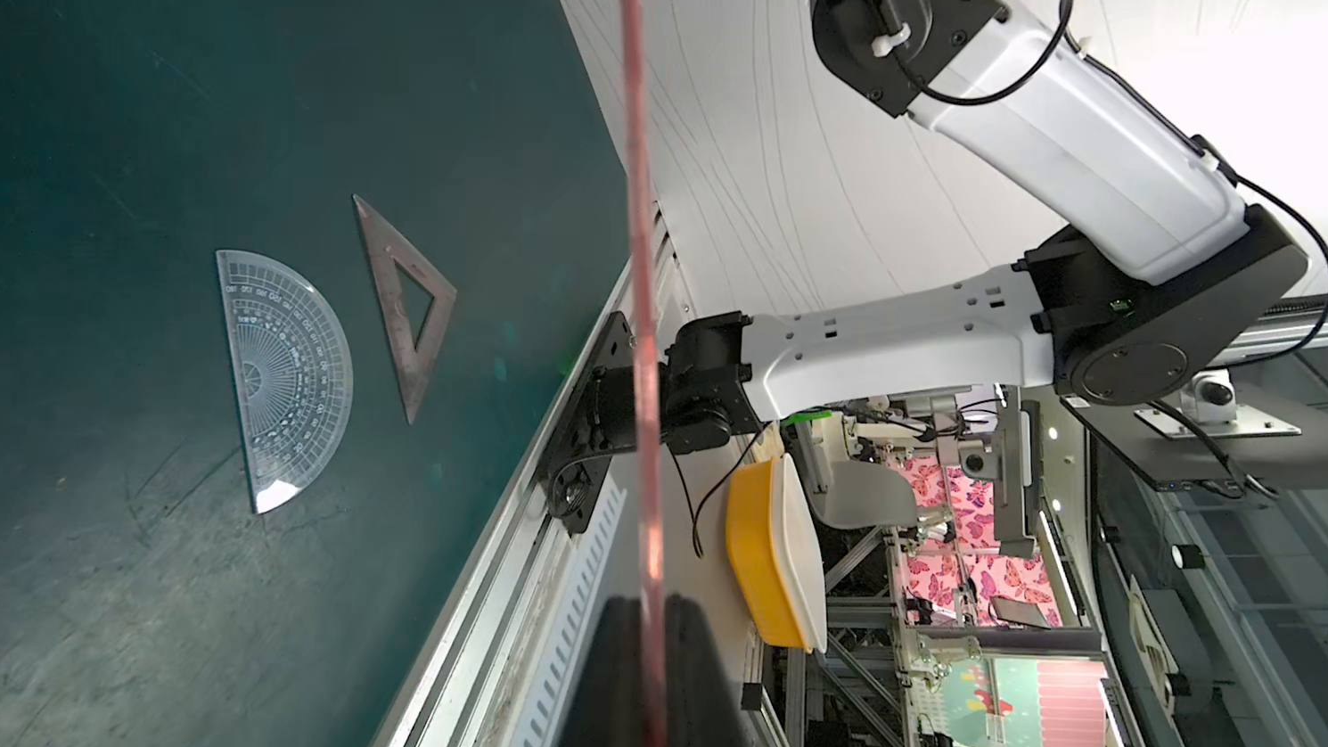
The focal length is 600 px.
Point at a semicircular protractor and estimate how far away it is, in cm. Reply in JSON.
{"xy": [282, 326], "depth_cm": 27.2}
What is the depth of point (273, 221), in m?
0.276
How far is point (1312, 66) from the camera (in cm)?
54.2
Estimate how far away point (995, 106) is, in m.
0.284
